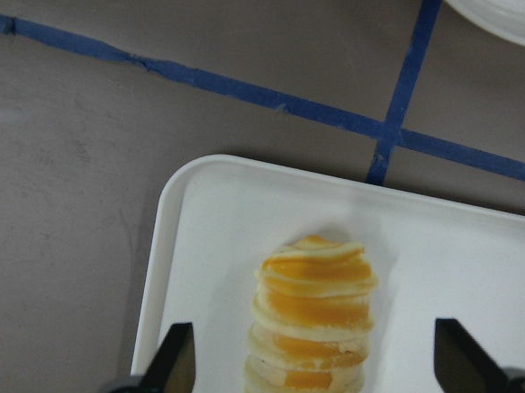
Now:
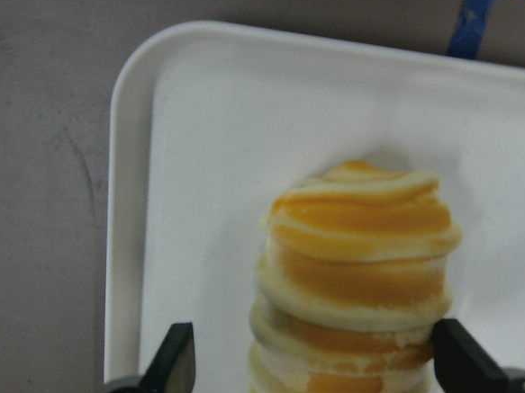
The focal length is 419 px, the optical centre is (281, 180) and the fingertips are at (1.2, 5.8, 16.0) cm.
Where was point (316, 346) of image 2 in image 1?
[290, 351]
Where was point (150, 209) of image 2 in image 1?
[173, 267]
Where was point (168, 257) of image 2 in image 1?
[184, 299]
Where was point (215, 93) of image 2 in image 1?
[225, 194]
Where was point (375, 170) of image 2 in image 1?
[324, 242]
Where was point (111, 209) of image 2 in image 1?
[150, 267]
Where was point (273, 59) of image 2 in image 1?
[263, 177]
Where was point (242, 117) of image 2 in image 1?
[241, 209]
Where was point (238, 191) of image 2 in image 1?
[235, 255]
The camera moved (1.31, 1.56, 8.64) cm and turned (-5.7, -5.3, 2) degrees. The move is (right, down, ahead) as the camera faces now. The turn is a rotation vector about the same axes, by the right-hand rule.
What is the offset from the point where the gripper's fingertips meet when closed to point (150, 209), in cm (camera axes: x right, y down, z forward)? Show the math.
Match in image 1: (173, 267)
Lens distortion: small
With the camera's turn undone = (173, 267) rotated by (5.7, 5.3, -2) degrees = (217, 226)
Shift in x = 217 − 150 = 67 px
Pixels from centre = 217 − 281 = -64 px
Depth = (focal length × move right − pixels from centre × move ahead) ÷ shift = (419 × 1.31 − (-64) × 8.64) ÷ 67 = (548.89 − (-552.96)) ÷ 67 = 1101.85 ÷ 67 = 16.4 cm
Right of the camera = (x − centre x) × depth ÷ focal length = (150 − 281) × 16.4 ÷ 419 = -5.1 cm
Down from the camera = (y − centre y) × depth ÷ focal length = (209 − 180) × 16.4 ÷ 419 = 1.1 cm
Offset = (right, down, depth) − fingertips = (-5.1, 1.1, 16.4) − (1.2, 5.8, 16.0) = (-6.3, -4.7, 0.4) cm
Between the fingers? no
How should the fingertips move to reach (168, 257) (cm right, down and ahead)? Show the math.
Match in image 1: (184, 299)
Lens distortion: small
With the camera's turn undone = (184, 299) rotated by (5.7, 5.3, -2) degrees = (229, 256)
Shift in x = 229 − 168 = 61 px
Pixels from centre = 229 − 281 = -52 px
Depth = (focal length × move right − pixels from centre × move ahead) ÷ shift = (419 × 1.31 − (-52) × 8.64) ÷ 61 = (548.89 − (-449.28)) ÷ 61 = 998.17 ÷ 61 = 16.4 cm
Right of the camera = (x − centre x) × depth ÷ focal length = (168 − 281) × 16.4 ÷ 419 = -4.4 cm
Down from the camera = (y − centre y) × depth ÷ focal length = (257 − 180) × 16.4 ÷ 419 = 3.0 cm
Offset = (right, down, depth) − fingertips = (-4.4, 3.0, 16.4) − (1.2, 5.8, 16.0) = (-5.6, -2.8, 0.4) cm
Between the fingers? no
